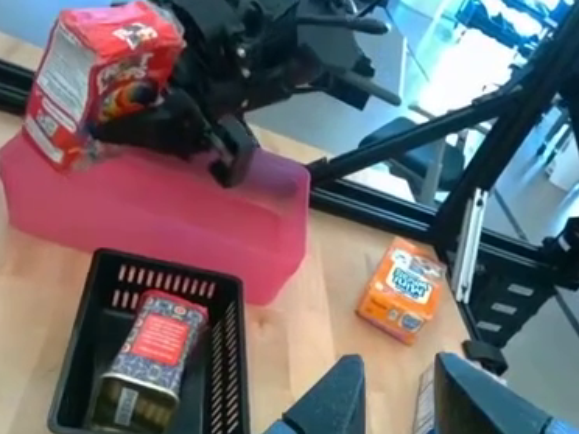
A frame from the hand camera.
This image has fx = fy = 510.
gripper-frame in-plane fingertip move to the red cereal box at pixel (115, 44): left 6.3 inches, up 3.5 inches
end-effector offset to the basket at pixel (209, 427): left 4.3 inches, down 6.3 inches, forward 8.0 inches
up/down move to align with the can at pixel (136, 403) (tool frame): down 4.6 inches
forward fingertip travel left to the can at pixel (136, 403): 6.4 inches
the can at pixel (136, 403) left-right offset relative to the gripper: left 5.5 inches
